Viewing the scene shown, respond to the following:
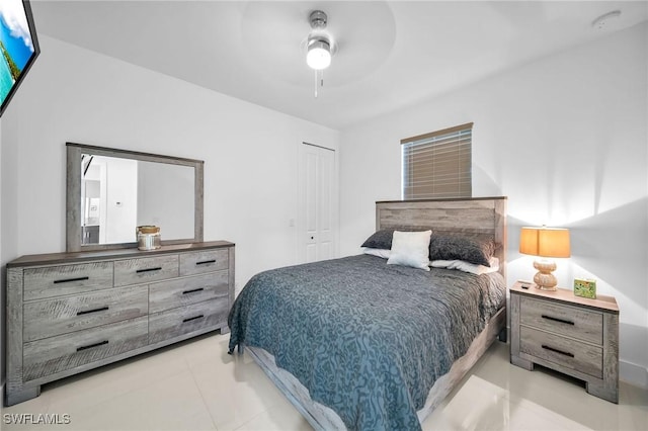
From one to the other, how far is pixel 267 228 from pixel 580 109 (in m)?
3.35

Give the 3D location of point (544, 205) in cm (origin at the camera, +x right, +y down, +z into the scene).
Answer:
(199, -9, 230)

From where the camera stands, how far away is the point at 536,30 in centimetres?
193

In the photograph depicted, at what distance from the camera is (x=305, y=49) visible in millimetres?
2061

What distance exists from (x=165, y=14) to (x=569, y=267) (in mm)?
3747

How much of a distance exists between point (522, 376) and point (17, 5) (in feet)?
11.7

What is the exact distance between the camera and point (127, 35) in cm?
203

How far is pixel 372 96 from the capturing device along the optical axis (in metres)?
3.03

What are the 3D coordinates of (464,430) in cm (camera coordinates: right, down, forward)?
(81, 124, 146)

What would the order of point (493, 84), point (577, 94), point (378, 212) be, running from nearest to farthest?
point (577, 94), point (493, 84), point (378, 212)

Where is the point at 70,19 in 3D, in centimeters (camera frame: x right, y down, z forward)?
(-187, -144, 187)

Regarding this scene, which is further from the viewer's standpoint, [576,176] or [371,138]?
[371,138]

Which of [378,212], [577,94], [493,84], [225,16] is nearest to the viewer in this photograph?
[225,16]

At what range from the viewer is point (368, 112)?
352 cm

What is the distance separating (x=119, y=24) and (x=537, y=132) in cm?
359

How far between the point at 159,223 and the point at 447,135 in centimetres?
334

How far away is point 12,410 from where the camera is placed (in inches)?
63.1

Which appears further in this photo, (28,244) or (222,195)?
(222,195)

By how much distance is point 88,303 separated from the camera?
1.92 meters

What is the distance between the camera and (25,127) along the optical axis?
1.97 meters

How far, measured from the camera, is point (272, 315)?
1744mm

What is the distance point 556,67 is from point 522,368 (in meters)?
2.58

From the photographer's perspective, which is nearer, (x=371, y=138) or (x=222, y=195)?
(x=222, y=195)
